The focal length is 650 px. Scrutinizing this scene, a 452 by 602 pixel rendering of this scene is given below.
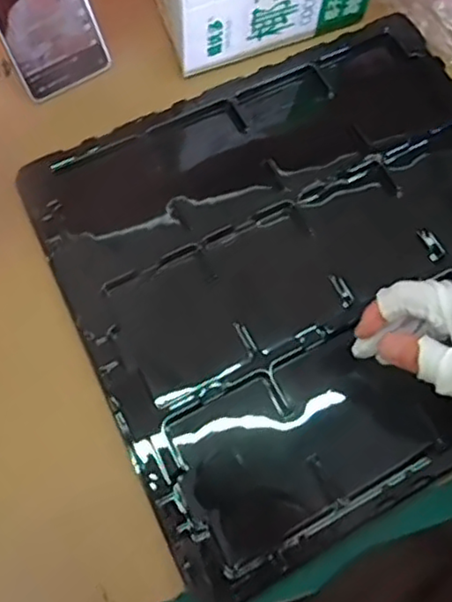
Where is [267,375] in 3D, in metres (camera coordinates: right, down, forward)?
(0.028, 0.048, 0.467)

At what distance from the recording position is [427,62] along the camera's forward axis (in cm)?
54.5

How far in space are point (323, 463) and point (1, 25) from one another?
0.446 m

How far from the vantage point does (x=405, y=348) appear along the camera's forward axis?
402 mm

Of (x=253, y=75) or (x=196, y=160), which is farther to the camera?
(x=196, y=160)

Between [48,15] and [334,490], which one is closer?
[48,15]

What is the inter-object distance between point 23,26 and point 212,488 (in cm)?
43.6

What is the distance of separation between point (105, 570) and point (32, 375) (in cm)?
13.4

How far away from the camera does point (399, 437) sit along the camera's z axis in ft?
1.792

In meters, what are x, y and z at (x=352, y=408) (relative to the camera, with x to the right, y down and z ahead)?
(0.103, 0.083, 0.555)

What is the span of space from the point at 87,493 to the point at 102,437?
1.39 inches

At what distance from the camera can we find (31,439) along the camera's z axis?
465 millimetres

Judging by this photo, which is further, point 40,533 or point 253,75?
point 253,75

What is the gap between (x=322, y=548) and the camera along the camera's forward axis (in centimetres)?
45.6

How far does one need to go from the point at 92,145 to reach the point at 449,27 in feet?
1.091

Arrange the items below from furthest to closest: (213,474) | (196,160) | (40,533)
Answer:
(196,160) > (213,474) > (40,533)

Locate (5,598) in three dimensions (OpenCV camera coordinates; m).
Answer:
(-0.137, 0.179, 0.438)

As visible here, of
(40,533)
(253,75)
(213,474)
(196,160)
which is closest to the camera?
(40,533)

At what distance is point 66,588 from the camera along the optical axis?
44.3 centimetres

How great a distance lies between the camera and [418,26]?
0.562 m

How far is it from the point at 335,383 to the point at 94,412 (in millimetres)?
200

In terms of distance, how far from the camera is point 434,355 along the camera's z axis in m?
0.395

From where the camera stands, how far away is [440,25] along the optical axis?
0.551 m
